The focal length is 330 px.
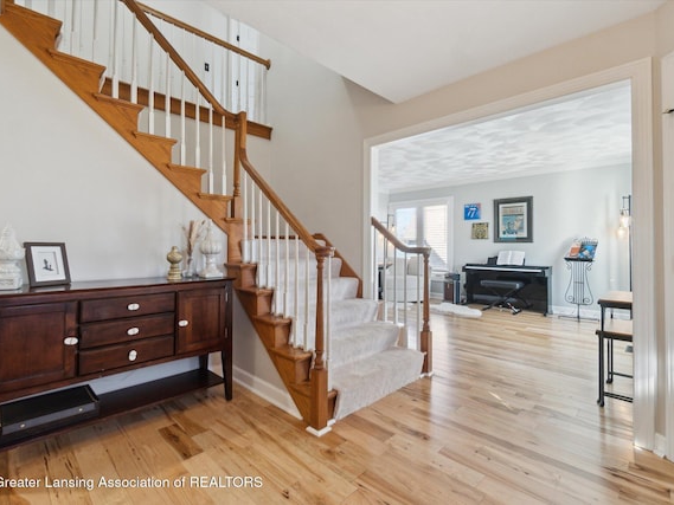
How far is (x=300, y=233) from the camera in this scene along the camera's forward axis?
7.51 feet

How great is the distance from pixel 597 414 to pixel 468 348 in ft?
4.91

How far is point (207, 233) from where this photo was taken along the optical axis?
101 inches

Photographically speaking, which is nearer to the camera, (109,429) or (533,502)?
(533,502)

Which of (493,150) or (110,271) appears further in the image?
(493,150)

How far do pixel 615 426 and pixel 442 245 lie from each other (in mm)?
5412

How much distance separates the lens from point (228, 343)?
2.45 m

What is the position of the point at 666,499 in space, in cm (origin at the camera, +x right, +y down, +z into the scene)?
(151, 114, 153)

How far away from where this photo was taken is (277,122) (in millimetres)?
4239

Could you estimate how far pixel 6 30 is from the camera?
2018 mm

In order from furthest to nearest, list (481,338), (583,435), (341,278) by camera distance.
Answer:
(481,338) > (341,278) > (583,435)

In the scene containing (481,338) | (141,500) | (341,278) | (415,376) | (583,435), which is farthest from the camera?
(481,338)

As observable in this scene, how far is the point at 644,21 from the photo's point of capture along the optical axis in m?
1.95

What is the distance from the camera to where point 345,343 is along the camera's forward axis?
2.60 meters

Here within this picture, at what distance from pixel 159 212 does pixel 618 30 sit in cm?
332

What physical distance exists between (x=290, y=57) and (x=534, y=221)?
4.99 metres

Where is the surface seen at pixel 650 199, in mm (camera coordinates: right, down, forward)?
(1775, -301, 1891)

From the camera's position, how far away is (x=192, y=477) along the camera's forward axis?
65.2 inches

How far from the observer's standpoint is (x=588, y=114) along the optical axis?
3.48 m

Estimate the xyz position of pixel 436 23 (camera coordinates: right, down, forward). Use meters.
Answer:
(0.61, -1.41, 2.04)

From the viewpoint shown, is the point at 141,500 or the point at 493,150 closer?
the point at 141,500

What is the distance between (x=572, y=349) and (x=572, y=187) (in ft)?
10.8

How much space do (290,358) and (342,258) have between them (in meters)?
1.54
